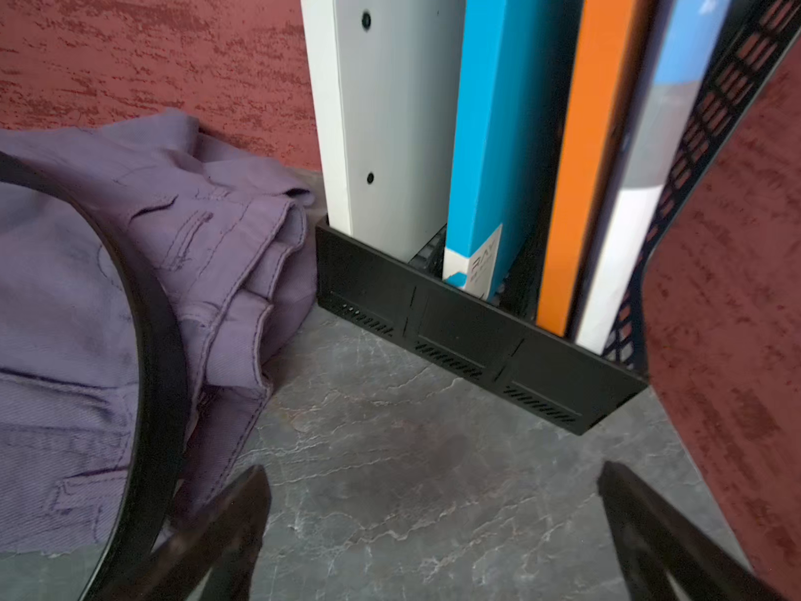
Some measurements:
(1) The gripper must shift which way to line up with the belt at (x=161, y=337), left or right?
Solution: left
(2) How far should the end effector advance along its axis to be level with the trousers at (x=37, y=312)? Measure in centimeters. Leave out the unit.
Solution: 10.0
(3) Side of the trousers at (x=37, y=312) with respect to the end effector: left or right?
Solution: left
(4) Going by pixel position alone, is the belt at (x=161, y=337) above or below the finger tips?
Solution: above
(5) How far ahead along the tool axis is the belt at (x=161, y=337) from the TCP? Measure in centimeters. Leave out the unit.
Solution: 9.4
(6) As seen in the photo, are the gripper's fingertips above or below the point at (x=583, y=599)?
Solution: above
